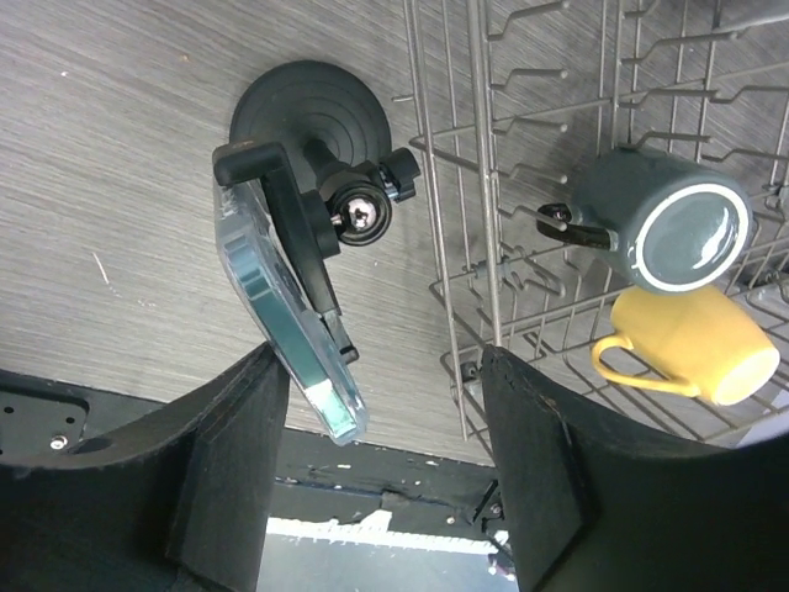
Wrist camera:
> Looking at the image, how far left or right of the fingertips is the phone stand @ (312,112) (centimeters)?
left by 5.1
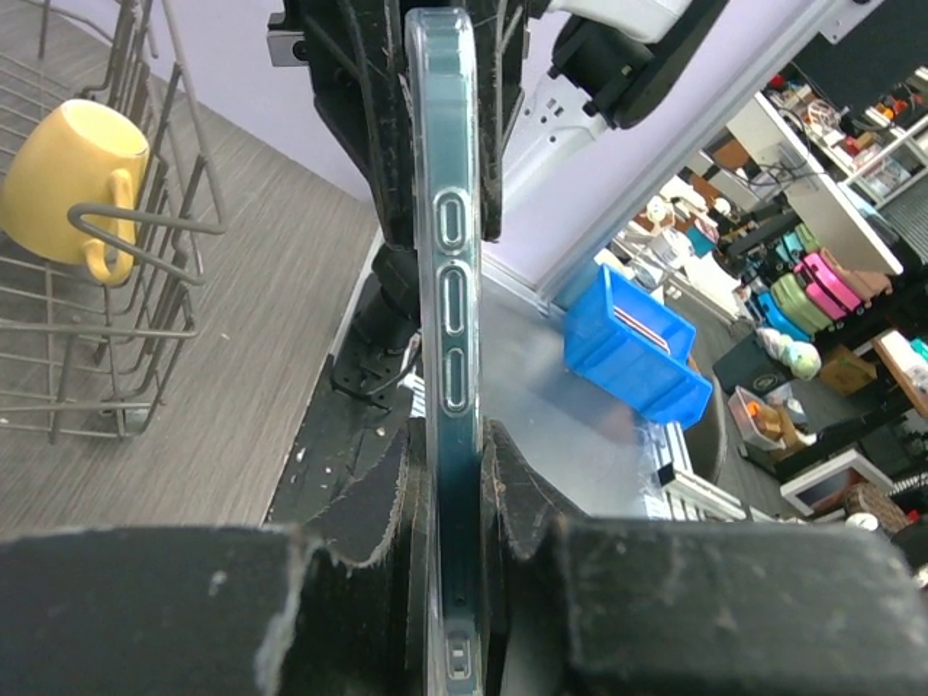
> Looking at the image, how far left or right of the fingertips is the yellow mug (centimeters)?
left by 27.3
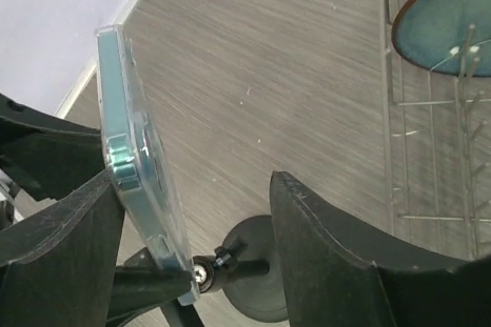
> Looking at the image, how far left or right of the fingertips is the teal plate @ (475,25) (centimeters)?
right by 21.9
